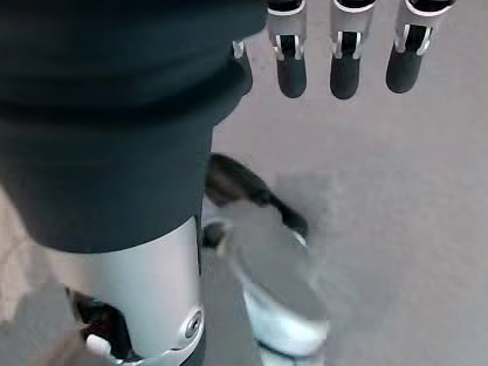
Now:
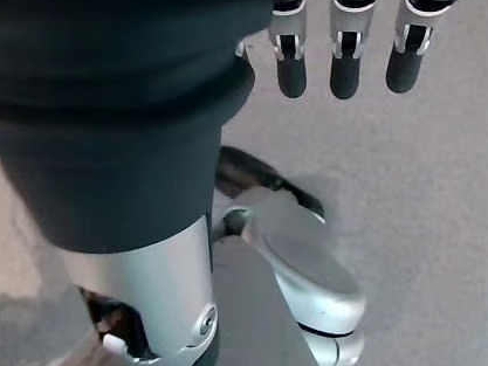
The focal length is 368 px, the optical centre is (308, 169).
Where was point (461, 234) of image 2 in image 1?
[440, 262]
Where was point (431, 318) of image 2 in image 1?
[401, 344]
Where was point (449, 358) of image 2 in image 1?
out of view
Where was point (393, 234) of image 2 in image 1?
[373, 256]
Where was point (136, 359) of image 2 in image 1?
on the gripper
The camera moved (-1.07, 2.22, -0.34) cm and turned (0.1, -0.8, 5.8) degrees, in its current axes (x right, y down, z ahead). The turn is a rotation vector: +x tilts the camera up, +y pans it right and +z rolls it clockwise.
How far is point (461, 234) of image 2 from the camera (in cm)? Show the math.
Same point in image 1: (440, 262)
Lens distortion: small
Corrected for the turn = (440, 262) rotated by (-0.1, 0.8, -5.8) degrees = (455, 249)
Disparity in y = 249 − 234 = 15 px
Pixels from centre = 249 − 169 = 80 px
Depth = (focal length × move down − pixels from centre × move ahead) / disparity = (368 × 2.22 − 80 × (-0.34)) / 15 = (816.96 − (-27.2)) / 15 = 844.16 / 15 = 56.3 cm
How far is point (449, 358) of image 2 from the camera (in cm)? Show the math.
Same point in image 1: out of view, so can't triangulate
Estimated depth ≈ 53.1 cm
